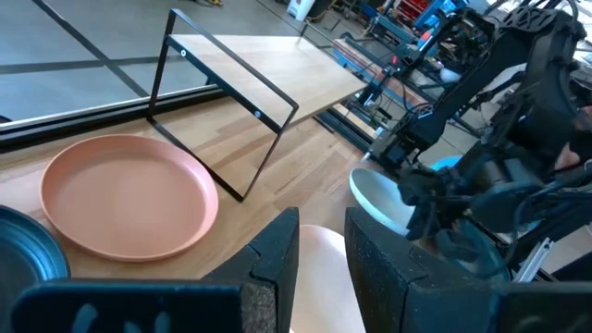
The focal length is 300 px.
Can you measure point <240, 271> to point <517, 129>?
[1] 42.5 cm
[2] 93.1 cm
1
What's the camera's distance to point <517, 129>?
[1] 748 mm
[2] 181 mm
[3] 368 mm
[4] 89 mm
3
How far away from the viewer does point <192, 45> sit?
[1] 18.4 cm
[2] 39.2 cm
2
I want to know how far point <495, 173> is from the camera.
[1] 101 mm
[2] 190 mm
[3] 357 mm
3
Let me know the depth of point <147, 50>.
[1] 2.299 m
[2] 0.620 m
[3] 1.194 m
1
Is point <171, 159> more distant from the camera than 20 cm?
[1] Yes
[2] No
1
